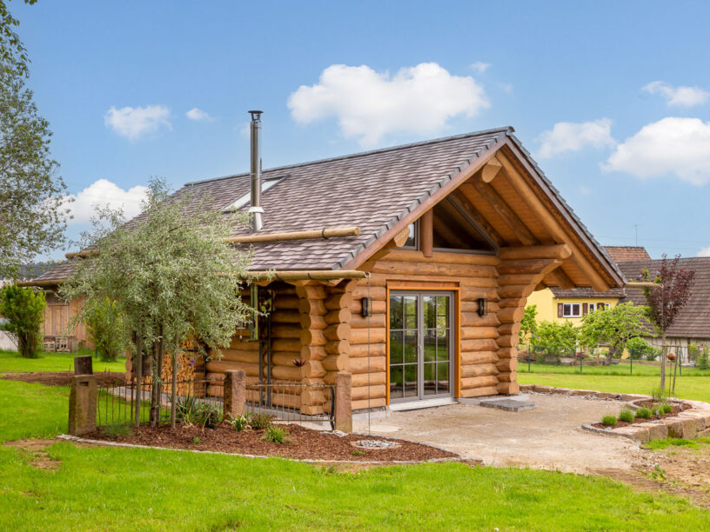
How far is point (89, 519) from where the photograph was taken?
5.99 m

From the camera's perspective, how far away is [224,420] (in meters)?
10.0

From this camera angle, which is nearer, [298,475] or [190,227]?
[298,475]

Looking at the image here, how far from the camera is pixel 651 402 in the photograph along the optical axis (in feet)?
45.5

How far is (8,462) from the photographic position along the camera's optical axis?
7823mm

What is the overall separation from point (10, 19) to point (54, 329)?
18.9 meters

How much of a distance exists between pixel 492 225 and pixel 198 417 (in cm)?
726

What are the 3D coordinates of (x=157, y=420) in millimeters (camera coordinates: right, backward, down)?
(-2658, -9756, 2083)

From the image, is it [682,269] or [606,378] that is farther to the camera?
[606,378]

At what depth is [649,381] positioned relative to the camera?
22518 mm

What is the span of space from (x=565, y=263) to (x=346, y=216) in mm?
5750

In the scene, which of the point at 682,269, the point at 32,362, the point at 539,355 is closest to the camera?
the point at 682,269

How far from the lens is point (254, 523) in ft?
19.2

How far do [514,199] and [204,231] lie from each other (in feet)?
21.6

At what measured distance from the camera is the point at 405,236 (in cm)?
1125

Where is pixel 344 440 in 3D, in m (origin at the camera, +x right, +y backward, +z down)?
(-0.14, -9.54, 2.30)

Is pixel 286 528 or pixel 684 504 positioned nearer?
pixel 286 528

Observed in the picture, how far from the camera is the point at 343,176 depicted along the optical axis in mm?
14796

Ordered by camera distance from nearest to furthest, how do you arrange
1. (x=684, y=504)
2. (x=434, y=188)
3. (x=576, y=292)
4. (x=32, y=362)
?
(x=684, y=504) < (x=434, y=188) < (x=32, y=362) < (x=576, y=292)

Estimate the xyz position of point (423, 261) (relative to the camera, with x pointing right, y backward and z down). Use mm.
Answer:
(1249, -13239, -88)

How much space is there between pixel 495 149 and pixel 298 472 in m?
7.23

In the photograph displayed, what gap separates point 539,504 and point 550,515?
10.5 inches

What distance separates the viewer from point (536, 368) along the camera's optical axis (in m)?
27.4
